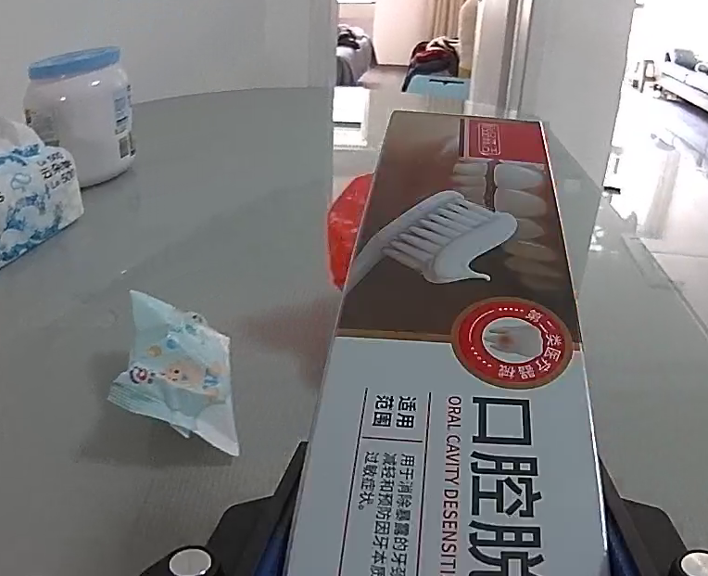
Which has more distance from the camera: the surface at (682, 262) or the surface at (660, 61)?
the surface at (660, 61)
Is the camera more than 100 centimetres away from the surface at (181, 218)? Return a boolean.
false
How much farther into the scene does the surface at (493, 21) lie than the surface at (70, 121)?
193.8 centimetres
How far into the scene is the surface at (643, 327), counting from the camera?
39.7 centimetres
What's the z-distance of the surface at (457, 512) from the camera?
8.8 centimetres
